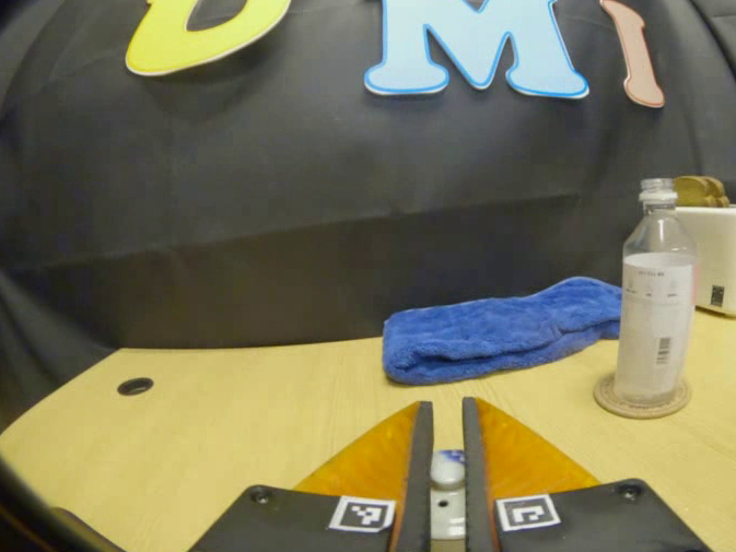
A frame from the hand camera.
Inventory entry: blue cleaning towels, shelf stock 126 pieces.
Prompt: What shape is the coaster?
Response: The coaster is round.

Prompt: Tell me how far into the scene the bottle located at (653, 307) sits, measured from the camera. Reply in plain English.
Response: In camera coordinates, the bottle located at (653, 307) has a depth of 0.182 m.

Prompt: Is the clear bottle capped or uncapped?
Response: Uncapped and upright

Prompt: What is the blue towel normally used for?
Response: It is normally used for wiping or drying things.

Prompt: How far from the bottle located at (653, 307) is the spot located at (445, 470)? Reply in plain English.
Response: The segment joining the spot located at (445, 470) and the bottle located at (653, 307) has a length of 0.203 m.

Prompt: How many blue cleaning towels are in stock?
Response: 126 pieces

